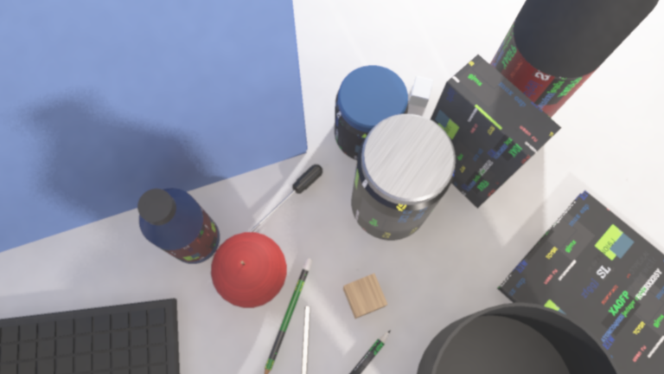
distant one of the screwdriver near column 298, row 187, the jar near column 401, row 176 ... screwdriver
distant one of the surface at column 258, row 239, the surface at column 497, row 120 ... surface at column 258, row 239
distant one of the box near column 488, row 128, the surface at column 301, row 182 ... surface at column 301, row 182
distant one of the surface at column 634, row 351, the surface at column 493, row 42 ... surface at column 493, row 42
